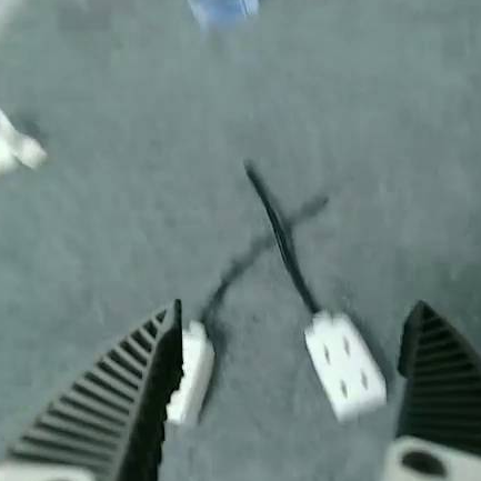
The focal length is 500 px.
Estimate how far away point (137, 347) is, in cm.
10.5
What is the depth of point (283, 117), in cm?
37.3
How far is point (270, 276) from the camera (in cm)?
32.1
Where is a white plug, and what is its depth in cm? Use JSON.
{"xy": [344, 366], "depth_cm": 26.6}
